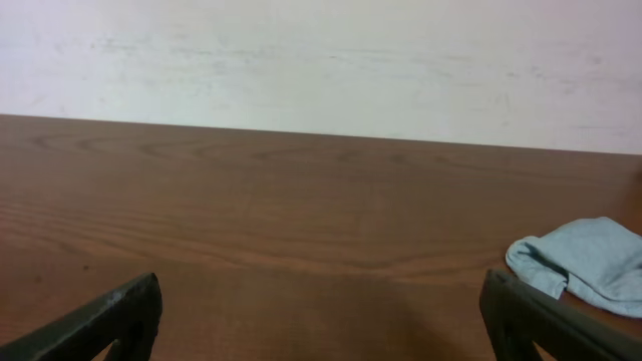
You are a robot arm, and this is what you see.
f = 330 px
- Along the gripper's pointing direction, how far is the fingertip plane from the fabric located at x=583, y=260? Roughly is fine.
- Close to 189 mm.
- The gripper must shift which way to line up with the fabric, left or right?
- I'd say right.
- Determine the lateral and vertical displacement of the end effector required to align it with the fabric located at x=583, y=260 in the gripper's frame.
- Shift 263 mm to the right and 136 mm down.
